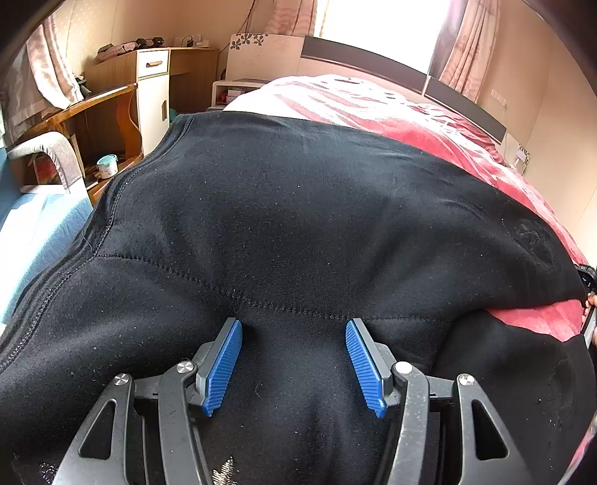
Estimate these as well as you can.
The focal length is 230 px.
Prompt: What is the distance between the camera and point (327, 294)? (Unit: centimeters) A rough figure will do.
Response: 13 centimeters.

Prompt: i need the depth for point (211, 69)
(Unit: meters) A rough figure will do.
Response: 1.21 meters.

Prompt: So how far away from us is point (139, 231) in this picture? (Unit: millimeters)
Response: 121 millimeters.

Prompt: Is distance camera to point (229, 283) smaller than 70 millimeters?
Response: No.

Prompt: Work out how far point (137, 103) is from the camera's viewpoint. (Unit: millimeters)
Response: 734 millimeters.

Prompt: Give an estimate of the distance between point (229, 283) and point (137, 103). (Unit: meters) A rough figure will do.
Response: 1.22 meters.

